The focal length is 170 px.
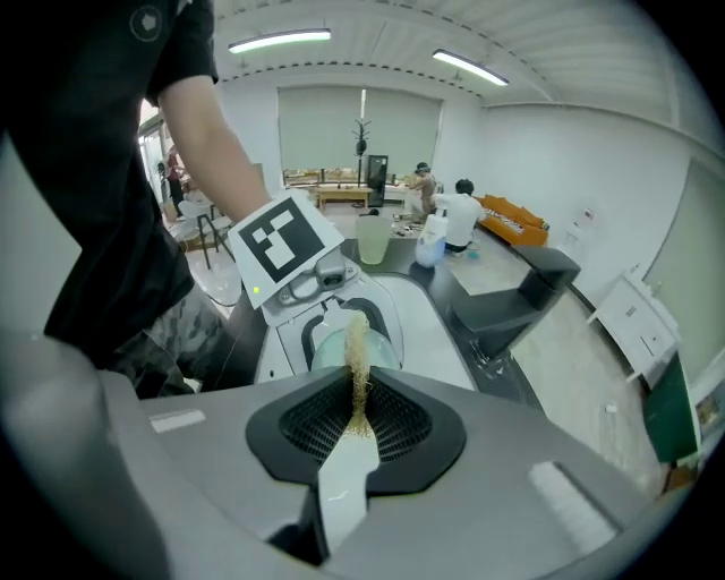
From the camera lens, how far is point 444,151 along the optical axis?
319.2cm

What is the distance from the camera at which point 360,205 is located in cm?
348.0

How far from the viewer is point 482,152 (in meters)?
2.864

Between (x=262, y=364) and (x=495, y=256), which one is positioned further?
(x=495, y=256)

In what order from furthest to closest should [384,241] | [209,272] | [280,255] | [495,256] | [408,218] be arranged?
[408,218] > [495,256] > [209,272] > [384,241] > [280,255]

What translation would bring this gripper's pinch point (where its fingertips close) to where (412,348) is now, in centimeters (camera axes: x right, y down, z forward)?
(8.8, 5.2, 15.4)

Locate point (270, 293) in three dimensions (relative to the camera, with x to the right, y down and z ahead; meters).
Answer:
(-0.073, 0.008, 0.125)

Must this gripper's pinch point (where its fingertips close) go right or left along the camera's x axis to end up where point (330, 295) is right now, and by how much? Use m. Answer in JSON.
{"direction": "left", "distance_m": 0.025}

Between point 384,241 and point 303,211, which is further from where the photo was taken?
point 384,241

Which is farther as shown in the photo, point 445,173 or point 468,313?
point 445,173

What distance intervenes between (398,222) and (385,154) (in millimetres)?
1987

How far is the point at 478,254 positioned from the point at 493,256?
10.21 inches

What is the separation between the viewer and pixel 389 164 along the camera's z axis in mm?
3487

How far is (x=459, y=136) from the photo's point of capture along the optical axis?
2.926 meters

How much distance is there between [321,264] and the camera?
13.9cm

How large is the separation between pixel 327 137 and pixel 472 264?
3723 mm

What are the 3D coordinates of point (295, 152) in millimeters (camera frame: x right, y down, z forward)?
(-1489, -2880, 3073)

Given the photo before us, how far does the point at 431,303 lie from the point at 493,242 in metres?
3.169

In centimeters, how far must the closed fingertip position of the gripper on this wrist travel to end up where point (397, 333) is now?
8.5

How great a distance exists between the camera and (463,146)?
304.5 cm

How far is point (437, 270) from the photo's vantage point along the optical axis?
409 mm

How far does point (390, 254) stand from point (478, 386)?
1.184 ft

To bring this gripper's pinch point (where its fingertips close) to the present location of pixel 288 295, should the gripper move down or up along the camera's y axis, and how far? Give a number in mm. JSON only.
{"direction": "up", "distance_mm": 42}

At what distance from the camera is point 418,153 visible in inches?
132.34

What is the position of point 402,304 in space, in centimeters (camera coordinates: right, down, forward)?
(8.0, 4.2, 33.6)

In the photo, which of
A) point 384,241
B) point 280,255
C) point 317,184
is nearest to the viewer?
point 280,255

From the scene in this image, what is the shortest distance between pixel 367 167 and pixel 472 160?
8.726ft
